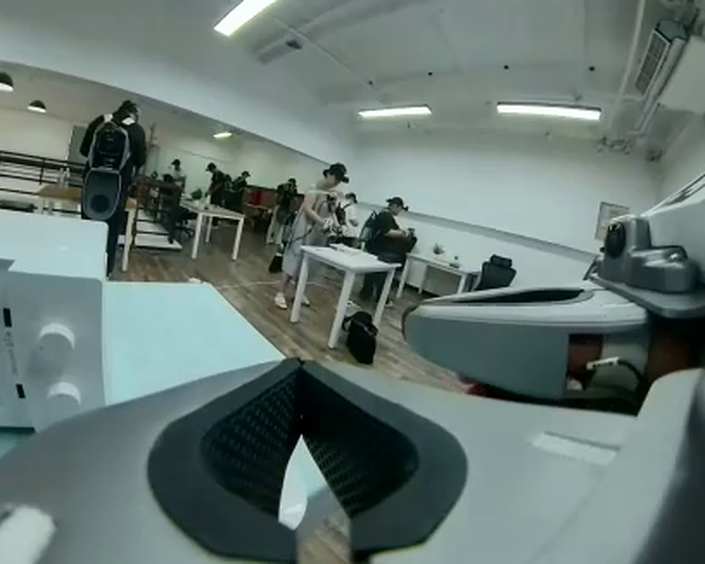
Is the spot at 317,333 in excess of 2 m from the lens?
yep
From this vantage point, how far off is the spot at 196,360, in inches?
19.9 in
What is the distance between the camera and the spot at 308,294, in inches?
132.8 in
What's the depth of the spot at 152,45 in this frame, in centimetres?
188.6 cm
